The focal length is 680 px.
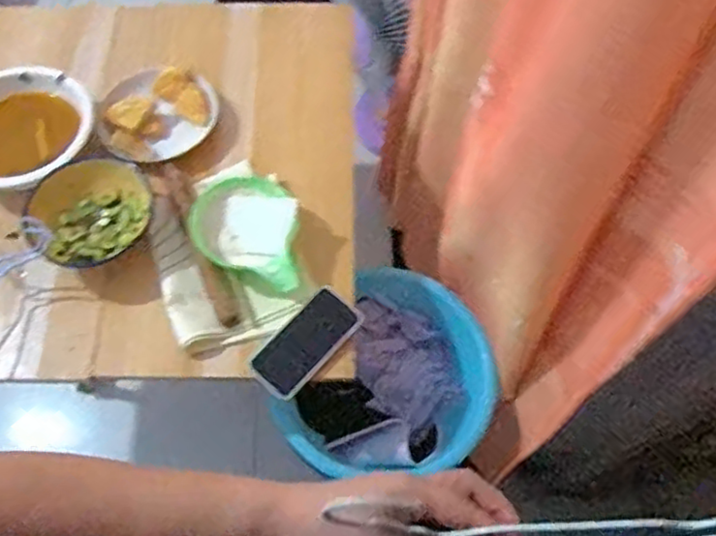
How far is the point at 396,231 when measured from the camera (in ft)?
5.056

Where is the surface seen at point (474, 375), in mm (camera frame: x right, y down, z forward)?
(184, 171, 1090)

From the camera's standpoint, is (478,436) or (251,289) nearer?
(251,289)

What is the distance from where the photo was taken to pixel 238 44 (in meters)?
1.209

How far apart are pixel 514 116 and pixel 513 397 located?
0.510 meters

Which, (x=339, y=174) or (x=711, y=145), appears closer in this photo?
(x=711, y=145)

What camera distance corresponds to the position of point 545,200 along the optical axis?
0.679 metres

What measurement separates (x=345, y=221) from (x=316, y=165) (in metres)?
0.110

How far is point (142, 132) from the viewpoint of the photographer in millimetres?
1039

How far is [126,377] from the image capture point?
89.0 centimetres

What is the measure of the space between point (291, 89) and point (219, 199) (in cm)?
31.7

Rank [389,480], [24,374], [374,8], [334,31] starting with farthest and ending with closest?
1. [374,8]
2. [334,31]
3. [24,374]
4. [389,480]

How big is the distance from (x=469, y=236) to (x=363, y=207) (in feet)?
2.537

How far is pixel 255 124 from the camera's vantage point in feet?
3.527

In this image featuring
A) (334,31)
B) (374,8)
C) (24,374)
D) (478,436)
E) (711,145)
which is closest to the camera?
(711,145)

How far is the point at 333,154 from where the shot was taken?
1.125 m

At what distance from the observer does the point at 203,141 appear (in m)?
1.044

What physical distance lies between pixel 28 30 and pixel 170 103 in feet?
1.077

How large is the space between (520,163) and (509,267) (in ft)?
0.550

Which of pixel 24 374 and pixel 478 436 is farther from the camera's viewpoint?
pixel 478 436

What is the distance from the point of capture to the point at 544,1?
1.738 ft

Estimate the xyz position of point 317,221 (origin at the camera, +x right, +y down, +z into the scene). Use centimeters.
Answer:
(-5.8, -6.7, 96.9)

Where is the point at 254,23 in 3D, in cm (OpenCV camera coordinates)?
(-18.5, -43.6, 121.3)
